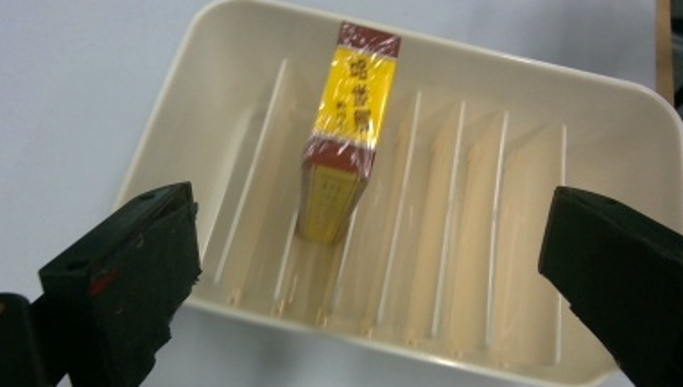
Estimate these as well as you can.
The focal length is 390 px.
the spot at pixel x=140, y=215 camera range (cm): 7.5
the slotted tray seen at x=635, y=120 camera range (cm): 19.9
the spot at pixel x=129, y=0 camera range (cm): 29.7
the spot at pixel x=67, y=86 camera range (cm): 26.9
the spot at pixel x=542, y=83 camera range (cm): 19.8
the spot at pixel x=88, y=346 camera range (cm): 6.2
